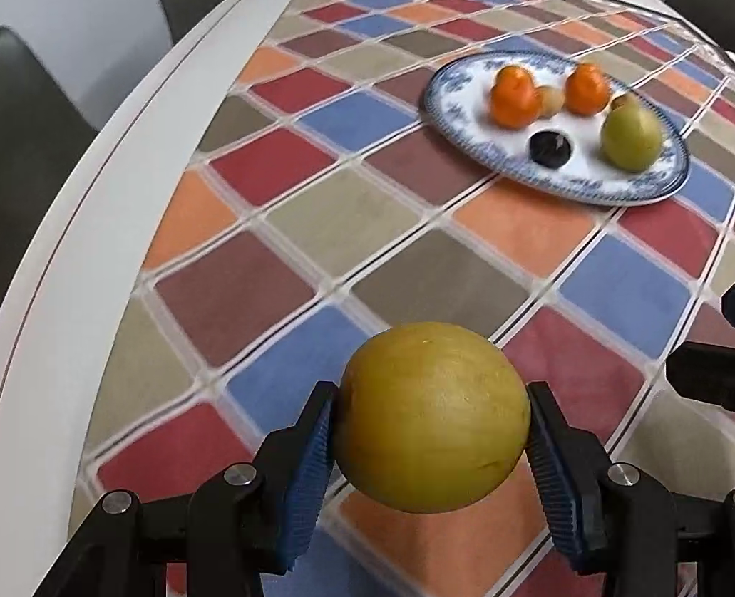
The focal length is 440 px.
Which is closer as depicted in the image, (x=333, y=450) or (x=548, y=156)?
(x=333, y=450)

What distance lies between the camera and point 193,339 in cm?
20.5

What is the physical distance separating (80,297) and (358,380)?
0.209 m

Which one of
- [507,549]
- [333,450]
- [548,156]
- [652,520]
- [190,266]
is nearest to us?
[652,520]

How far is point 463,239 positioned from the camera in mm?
236

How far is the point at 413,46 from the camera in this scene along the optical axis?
0.388 m

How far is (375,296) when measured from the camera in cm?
21.6

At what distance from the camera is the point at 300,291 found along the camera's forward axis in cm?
22.0

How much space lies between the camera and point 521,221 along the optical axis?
0.243 metres

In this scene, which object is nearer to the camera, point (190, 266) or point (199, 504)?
point (199, 504)

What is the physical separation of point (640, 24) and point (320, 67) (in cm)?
55.5

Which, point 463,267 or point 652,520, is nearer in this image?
point 652,520

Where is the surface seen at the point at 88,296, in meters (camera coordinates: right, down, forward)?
(-0.166, 0.001, 0.222)

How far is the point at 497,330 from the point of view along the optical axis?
202mm

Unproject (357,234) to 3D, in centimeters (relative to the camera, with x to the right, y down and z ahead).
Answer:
(-0.6, -3.5, 24.0)

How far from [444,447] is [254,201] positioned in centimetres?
21.0

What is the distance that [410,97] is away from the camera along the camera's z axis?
1.067 feet

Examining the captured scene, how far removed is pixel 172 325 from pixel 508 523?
181 millimetres

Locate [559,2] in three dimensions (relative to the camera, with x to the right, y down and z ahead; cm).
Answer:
(28.3, -46.5, 52.1)

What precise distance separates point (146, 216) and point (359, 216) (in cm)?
14.0

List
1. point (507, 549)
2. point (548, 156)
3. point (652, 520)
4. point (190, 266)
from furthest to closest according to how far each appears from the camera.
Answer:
point (548, 156)
point (190, 266)
point (507, 549)
point (652, 520)

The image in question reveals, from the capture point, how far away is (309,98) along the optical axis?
32.7 centimetres

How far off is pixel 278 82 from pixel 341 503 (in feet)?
1.100
